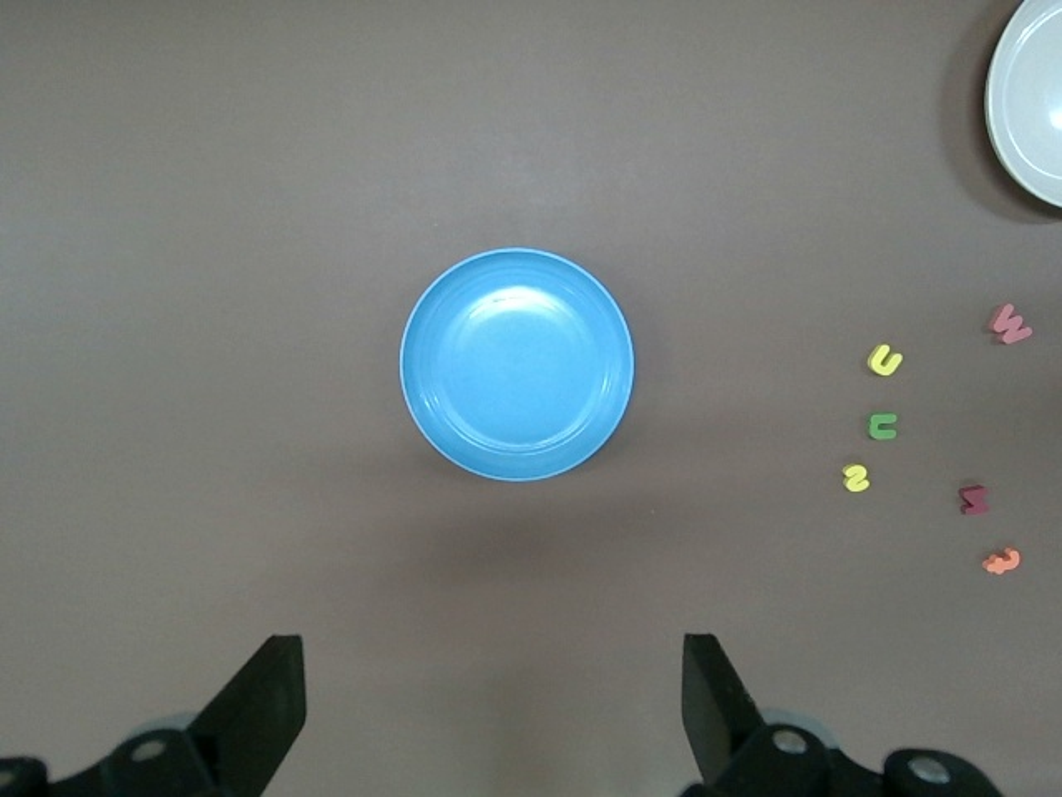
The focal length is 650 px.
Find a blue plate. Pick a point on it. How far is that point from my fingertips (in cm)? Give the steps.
Where the fingertips would meet: at (495, 649), depth ≈ 16.4 cm
Blue plate: at (518, 352), depth ≈ 56.2 cm
Forward = object depth − fingertip depth = 56.2 − 16.4 = 39.8 cm
Right of the fingertips ≈ -0.5 cm
Down from the fingertips ≈ -10.9 cm
Distance = √(forward² + right² + down²) = √(39.8² + (-0.5)² + (-10.9)²) = 41.3 cm
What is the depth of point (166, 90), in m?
0.53
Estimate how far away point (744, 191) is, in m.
0.54
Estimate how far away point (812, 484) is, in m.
0.59
